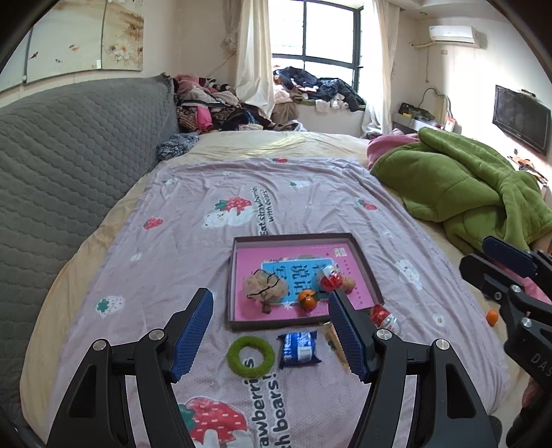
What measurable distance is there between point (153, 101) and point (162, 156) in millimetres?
424

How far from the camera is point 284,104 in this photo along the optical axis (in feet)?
7.40

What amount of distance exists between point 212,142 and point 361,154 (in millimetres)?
978

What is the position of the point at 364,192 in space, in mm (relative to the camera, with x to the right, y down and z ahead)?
(349, -168, 743)

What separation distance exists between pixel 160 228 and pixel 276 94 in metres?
2.35

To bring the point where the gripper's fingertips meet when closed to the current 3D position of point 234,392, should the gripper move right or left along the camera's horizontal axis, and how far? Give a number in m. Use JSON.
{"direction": "left", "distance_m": 0.059}

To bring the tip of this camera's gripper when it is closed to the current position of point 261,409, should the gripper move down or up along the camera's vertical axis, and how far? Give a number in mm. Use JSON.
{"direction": "down", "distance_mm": 223}

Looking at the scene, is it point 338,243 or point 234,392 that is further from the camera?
point 338,243

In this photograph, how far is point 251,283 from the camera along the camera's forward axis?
382mm

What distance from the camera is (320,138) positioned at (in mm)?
1393

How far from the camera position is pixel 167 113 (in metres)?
1.21

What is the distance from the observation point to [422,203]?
2.135 ft

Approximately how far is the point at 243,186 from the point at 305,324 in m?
0.54

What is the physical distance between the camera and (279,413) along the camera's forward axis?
0.23 metres

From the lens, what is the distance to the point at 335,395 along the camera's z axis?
24.9cm

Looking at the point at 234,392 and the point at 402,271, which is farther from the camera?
the point at 402,271

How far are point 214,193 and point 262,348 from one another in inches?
21.24

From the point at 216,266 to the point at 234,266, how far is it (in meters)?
0.04

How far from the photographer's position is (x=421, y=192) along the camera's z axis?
2.104 feet

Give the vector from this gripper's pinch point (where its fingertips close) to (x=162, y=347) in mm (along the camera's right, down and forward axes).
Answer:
(-43, 9, -63)

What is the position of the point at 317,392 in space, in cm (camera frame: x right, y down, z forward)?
(6.8, 23.8, 25.7)

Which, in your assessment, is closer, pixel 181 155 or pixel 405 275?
pixel 405 275

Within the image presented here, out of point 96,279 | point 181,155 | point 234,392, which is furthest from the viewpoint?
point 181,155

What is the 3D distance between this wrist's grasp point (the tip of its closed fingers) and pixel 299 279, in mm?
326

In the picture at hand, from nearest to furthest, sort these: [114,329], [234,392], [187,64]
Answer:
1. [234,392]
2. [114,329]
3. [187,64]

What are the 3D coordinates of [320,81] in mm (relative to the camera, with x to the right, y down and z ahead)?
(669, -2161, 2350)

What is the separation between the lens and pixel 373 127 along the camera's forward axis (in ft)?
7.78
